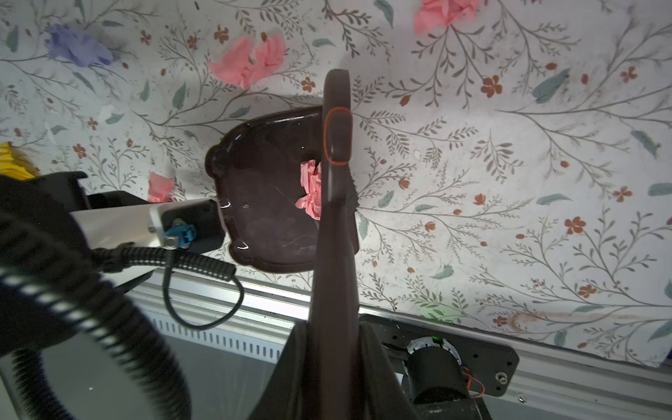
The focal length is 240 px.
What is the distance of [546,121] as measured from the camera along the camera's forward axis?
22.4 centimetres

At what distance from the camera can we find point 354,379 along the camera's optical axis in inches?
2.78

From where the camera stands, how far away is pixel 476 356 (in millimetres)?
305

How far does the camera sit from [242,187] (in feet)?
0.841

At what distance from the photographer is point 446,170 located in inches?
9.83

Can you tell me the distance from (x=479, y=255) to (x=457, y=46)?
20.6cm

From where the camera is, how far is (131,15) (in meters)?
0.260

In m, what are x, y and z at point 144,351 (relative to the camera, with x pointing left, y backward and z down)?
(0.052, -0.065, 0.038)

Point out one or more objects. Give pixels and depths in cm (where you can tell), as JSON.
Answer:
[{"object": "pink scrap", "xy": [308, 182], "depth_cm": 24.4}, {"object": "dustpan", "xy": [261, 218], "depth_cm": 26.3}, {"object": "brush", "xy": [334, 254]}]

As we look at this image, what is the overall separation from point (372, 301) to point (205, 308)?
254mm

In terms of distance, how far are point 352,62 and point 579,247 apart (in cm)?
30.0

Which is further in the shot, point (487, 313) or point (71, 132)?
point (71, 132)

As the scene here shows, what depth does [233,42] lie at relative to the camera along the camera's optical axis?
0.824 feet

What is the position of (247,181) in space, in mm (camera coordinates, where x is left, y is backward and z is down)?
(94, -255, -23)

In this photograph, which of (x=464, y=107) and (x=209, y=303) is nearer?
(x=464, y=107)

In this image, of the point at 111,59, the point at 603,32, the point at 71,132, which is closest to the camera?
the point at 603,32

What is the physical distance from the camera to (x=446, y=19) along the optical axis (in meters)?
0.210

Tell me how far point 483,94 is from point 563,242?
172 mm
